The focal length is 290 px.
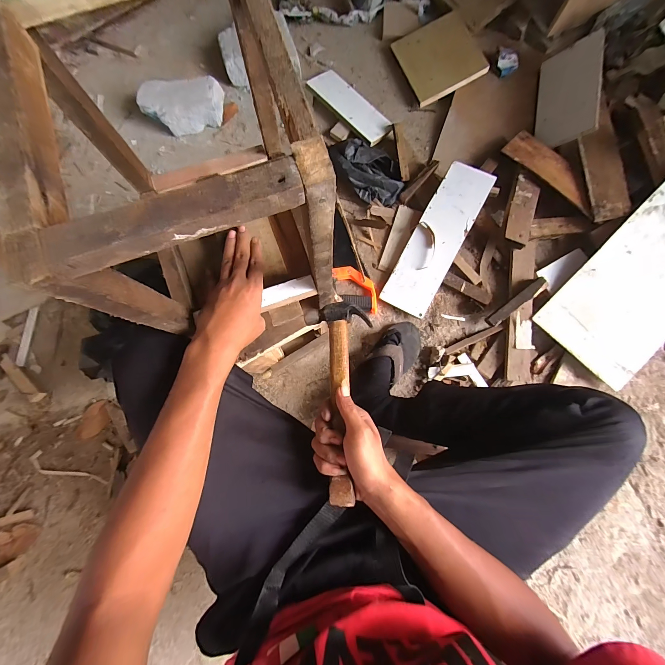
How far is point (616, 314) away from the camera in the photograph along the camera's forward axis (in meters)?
0.68

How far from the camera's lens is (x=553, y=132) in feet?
2.54

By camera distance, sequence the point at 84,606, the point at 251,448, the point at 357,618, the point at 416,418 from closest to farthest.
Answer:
the point at 84,606 < the point at 357,618 < the point at 251,448 < the point at 416,418

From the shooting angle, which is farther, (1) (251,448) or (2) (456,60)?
(2) (456,60)

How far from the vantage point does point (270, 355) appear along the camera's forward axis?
2.187ft

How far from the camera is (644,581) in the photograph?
673mm

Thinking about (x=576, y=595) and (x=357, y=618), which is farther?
(x=576, y=595)

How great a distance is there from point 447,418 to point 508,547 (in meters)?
0.21

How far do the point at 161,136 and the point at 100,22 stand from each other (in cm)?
40.8

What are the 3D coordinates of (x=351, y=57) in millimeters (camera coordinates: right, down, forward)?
(58, -840, 884)

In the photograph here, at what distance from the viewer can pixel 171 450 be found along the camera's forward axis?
28.3cm

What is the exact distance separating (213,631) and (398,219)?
833mm

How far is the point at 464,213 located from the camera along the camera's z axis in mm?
726

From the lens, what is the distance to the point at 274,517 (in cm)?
35.1

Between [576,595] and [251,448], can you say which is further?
[576,595]

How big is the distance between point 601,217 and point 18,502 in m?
1.60

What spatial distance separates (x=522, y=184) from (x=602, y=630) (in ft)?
3.50

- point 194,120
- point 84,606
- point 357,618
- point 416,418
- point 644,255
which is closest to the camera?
point 84,606

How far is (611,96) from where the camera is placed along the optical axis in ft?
2.77

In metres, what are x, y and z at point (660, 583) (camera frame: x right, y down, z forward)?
(0.762, 0.584, 0.672)

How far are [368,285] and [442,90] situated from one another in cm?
61.7

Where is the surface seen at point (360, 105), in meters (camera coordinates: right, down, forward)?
(0.080, -0.646, 0.822)

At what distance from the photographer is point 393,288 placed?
2.393 ft
